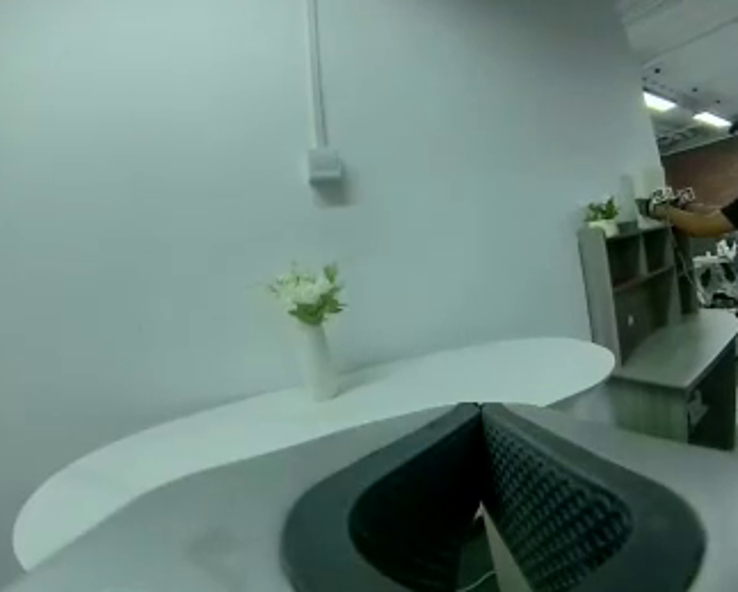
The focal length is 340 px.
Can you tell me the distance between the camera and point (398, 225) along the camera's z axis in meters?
1.084

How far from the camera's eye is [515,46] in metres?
1.156

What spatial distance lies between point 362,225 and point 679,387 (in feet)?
4.301

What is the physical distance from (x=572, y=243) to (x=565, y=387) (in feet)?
3.065

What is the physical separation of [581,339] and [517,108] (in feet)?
3.515

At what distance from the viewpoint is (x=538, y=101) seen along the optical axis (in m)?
1.213

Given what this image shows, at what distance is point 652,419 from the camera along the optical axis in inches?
44.70

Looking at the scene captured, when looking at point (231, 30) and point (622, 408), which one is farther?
point (622, 408)

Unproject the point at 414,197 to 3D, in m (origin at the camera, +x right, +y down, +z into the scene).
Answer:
(0.141, -0.320, 1.091)

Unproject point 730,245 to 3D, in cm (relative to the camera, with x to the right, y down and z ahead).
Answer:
(372.1, -38.0, 232.6)

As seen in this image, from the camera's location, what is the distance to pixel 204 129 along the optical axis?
0.896 meters

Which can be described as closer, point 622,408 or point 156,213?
point 156,213

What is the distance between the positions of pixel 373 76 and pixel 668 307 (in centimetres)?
193.3

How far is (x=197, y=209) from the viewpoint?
918 mm

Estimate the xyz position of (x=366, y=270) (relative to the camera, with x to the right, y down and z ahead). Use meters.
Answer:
(-0.008, -0.076, 1.068)

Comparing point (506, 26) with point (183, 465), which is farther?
point (506, 26)

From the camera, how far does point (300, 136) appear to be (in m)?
0.972

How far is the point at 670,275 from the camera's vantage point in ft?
4.695

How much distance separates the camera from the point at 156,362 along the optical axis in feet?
3.015

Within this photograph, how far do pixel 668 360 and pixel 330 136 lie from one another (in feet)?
5.397

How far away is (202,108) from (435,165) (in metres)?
0.742
